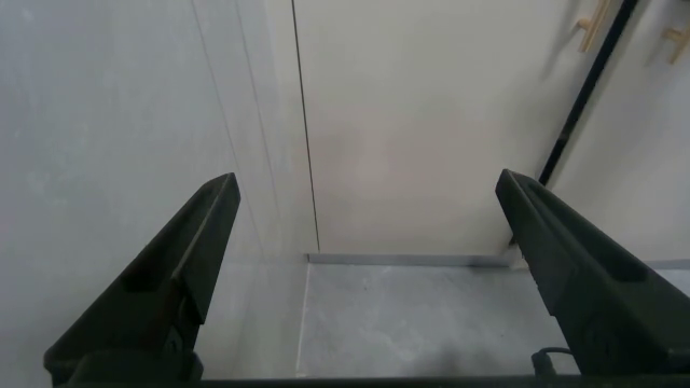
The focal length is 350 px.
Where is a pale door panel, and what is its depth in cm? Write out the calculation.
Pixel: (432, 128)
Edges: (308, 127), (561, 127)
Apparent span = 561 - 308 = 253 px
Actual span: about 38.1 cm
Distance from the camera = focal length * actual span / apparent span = 350 * 38.1 / 253 = 52.7 cm
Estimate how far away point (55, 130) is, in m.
0.126
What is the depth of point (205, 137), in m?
0.241
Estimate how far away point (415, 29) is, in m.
0.428
